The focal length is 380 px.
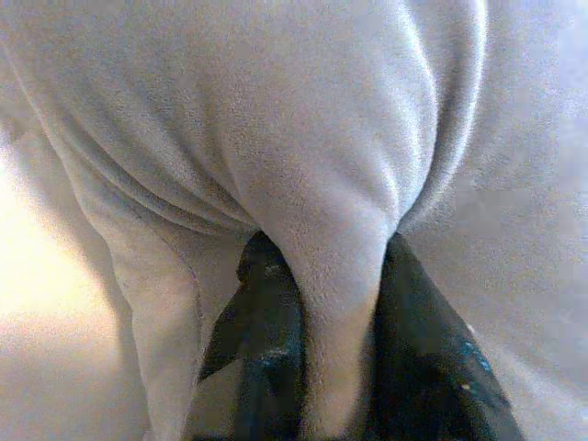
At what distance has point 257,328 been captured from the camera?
0.060 m

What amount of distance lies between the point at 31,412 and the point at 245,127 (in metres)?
0.123

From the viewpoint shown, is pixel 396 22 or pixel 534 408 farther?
pixel 534 408

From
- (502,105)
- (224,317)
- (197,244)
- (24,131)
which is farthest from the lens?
(24,131)

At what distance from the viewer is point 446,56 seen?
0.075 meters

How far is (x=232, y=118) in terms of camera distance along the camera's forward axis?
69 millimetres

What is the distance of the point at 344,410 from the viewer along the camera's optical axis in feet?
0.211

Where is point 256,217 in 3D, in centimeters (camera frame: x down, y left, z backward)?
(-0.2, 0.9, -7.5)

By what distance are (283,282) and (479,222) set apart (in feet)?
0.196

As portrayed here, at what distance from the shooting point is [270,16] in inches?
2.50

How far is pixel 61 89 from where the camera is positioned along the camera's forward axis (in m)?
0.075

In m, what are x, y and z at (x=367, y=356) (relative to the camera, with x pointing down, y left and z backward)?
(0.023, -0.012, -0.066)

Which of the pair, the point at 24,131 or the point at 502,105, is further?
the point at 24,131

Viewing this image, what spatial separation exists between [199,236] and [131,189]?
0.022 meters

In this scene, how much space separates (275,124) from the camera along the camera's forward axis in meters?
0.067

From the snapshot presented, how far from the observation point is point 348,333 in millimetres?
66

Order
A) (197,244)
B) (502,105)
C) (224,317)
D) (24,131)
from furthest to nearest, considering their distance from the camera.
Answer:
1. (24,131)
2. (197,244)
3. (502,105)
4. (224,317)

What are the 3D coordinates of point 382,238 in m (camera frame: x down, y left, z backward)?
(0.003, -0.015, -0.070)

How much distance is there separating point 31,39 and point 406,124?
0.074 metres

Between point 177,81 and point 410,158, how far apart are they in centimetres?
4.7

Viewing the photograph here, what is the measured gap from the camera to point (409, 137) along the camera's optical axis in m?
0.073

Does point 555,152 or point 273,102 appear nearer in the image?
point 273,102

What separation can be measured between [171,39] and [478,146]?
2.78 inches
